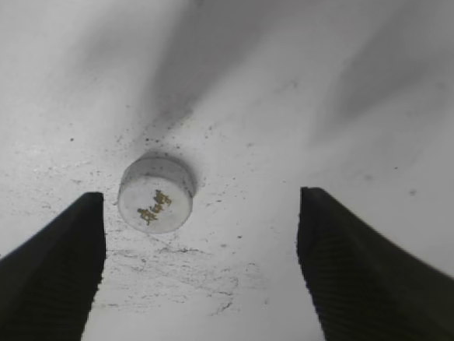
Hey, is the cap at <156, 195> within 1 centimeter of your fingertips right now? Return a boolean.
False
